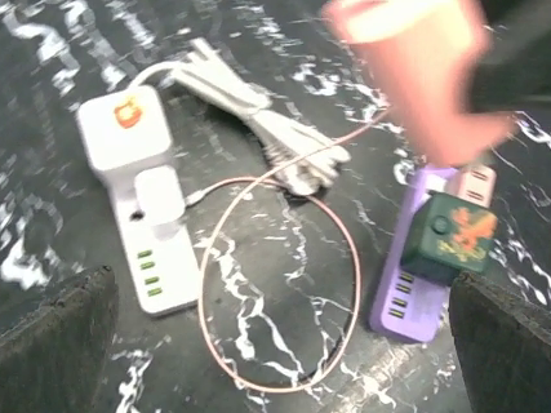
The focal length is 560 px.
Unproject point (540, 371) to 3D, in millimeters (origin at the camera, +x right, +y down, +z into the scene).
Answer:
(46, 29, 95)

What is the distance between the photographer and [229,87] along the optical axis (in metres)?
0.48

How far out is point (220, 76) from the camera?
489 mm

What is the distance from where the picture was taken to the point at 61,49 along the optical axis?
0.52 metres

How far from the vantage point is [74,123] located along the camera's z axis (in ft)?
1.63

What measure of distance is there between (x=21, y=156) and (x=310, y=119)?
25.8 cm

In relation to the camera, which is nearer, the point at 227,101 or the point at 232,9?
the point at 227,101

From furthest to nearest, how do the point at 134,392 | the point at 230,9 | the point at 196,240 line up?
the point at 230,9 → the point at 196,240 → the point at 134,392

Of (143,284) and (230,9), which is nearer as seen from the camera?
(143,284)

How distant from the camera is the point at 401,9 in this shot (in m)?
0.13

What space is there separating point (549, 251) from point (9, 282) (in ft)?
1.58

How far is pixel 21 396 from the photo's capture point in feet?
0.32

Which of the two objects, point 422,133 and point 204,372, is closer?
point 422,133

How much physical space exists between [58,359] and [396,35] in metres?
0.10

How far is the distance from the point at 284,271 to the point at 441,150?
1.162 feet

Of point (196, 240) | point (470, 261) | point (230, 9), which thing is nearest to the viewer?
point (470, 261)

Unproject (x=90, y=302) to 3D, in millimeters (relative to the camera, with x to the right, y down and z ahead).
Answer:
(-43, 22, 131)

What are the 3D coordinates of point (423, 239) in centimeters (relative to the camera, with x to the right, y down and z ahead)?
(11.1, 2.5, 41.6)

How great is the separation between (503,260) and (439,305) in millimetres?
99

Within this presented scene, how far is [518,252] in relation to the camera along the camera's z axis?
1.707ft

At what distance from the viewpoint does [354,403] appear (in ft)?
1.52

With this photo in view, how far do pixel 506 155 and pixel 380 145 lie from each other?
13.1cm

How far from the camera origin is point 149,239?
447mm
